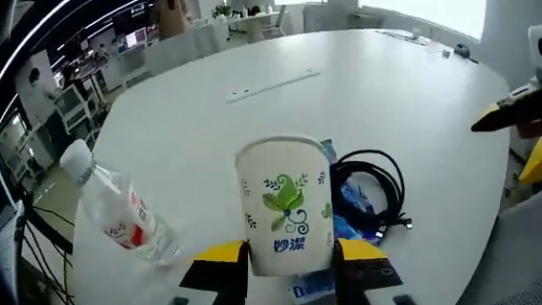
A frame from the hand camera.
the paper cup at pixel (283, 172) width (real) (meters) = 0.051
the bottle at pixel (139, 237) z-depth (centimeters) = 14.3
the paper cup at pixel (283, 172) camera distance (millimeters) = 106
